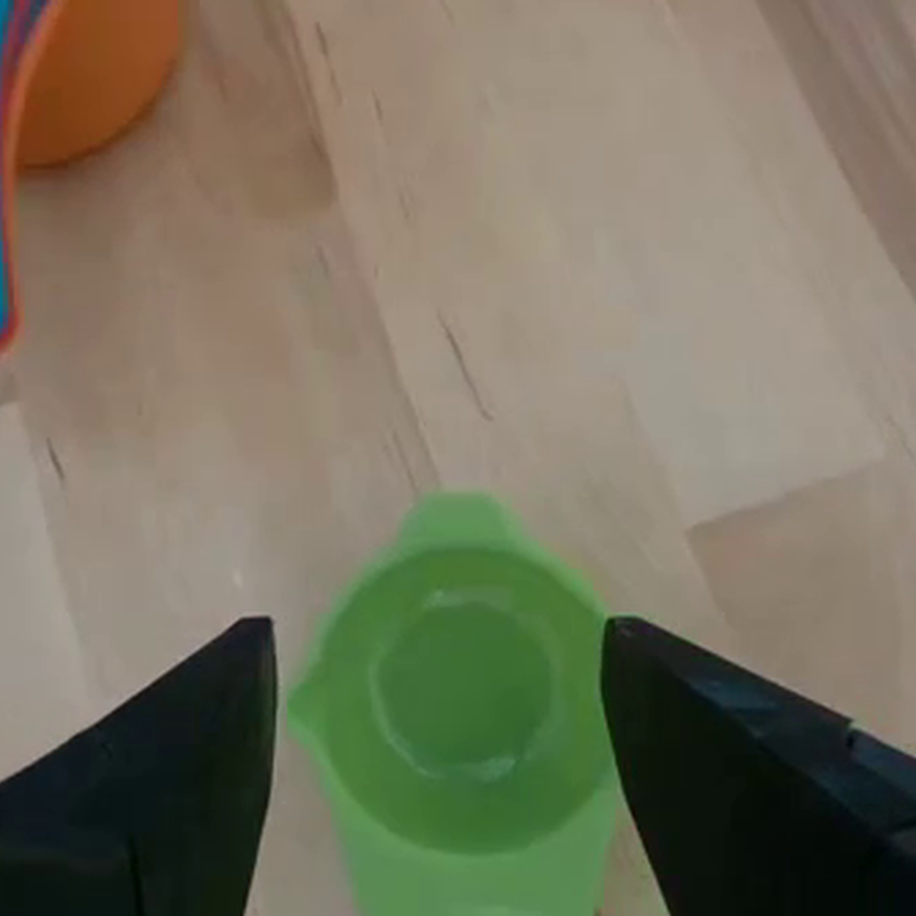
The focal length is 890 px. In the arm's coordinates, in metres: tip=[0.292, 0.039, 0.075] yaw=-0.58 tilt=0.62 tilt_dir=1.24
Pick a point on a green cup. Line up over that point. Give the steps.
Green cup: at (444, 698)
Spot straight below the gripper: (480, 672)
Offset right in the image ~ -0.007 m
Offset up in the image ~ -0.004 m
Image right, in the arm's axes = (cos(yaw), sin(yaw)) = (cos(-0.58), sin(-0.58)) = (0.836, -0.548)
Image up, in the arm's axes = (-sin(yaw), cos(yaw)) = (0.548, 0.836)
Move = offset right * image right + offset up * image up = -0.007 * (0.836, -0.548) + (-0.004) * (0.548, 0.836) = (-0.008, 0.000) m
New position = tip + move = (0.292, 0.039) + (-0.008, 0.000) = (0.284, 0.039) m
Distance to move = sqrt((-0.008)**2 + 0.000**2) = 0.008 m
Lined up already (within 0.02 m)? 0.008 < 0.02, so yes
